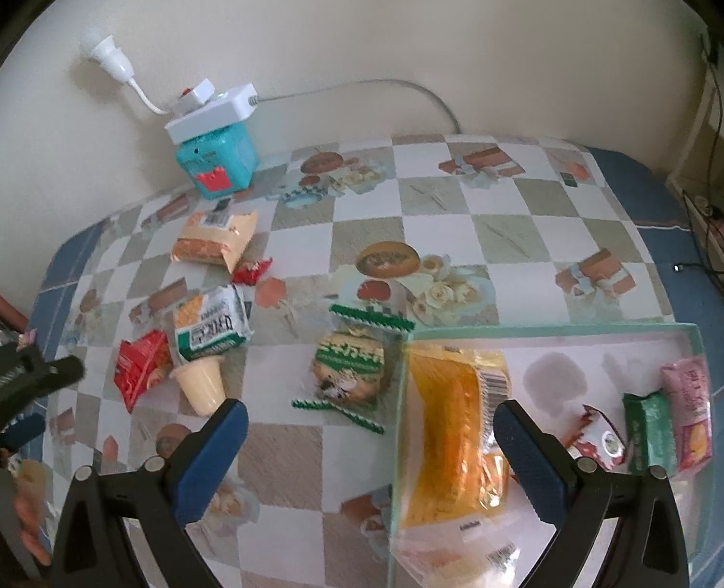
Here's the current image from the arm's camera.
Which is farther away in this picture, the red-and-white packet at x=602, y=440 or the pale yellow jelly cup at x=201, y=384? Reply in plain English.
It would be the pale yellow jelly cup.
The green-trimmed cookie packet at x=353, y=372 vs the large yellow-orange bread pack at x=452, y=437: is the first one nearer the camera?
No.
Depth of the point at x=432, y=220 from the viewer in centimetres? Reply in plain English.
Approximately 26.6 cm.
